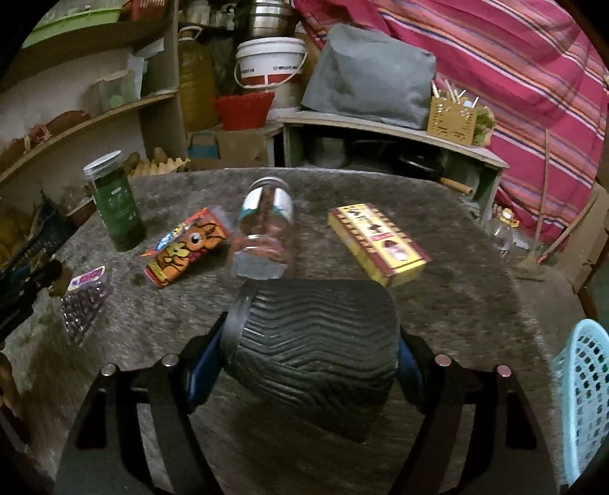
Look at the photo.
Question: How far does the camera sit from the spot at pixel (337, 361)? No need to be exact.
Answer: 0.08 m

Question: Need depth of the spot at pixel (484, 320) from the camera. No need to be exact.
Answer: 0.17 m

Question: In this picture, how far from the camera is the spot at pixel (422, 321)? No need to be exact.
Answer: 0.18 m

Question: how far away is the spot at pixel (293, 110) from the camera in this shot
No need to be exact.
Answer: 0.87 m

